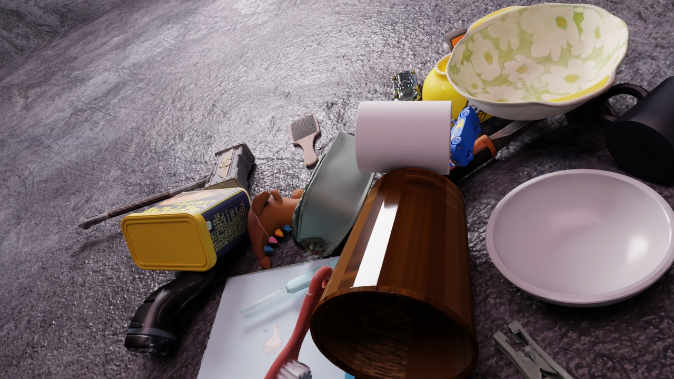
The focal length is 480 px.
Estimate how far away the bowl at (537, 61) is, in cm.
55.6
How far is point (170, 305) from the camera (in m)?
0.550
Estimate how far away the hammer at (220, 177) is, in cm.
77.8
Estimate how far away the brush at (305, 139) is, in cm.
76.2
